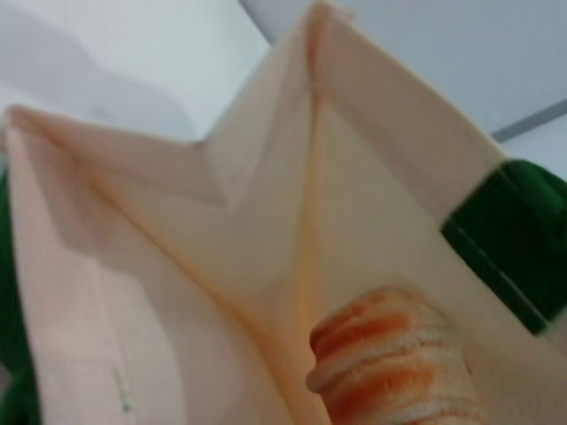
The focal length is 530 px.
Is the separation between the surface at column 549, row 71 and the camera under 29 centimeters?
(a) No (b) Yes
a
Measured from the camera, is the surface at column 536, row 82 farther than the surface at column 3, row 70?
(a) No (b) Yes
b
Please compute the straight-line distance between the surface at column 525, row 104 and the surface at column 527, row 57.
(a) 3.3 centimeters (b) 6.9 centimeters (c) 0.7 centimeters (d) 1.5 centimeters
b
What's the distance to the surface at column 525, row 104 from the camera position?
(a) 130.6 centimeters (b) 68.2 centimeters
b
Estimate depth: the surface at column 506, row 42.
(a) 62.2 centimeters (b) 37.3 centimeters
a
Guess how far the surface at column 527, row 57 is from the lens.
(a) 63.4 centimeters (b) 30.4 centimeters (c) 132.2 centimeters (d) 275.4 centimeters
a
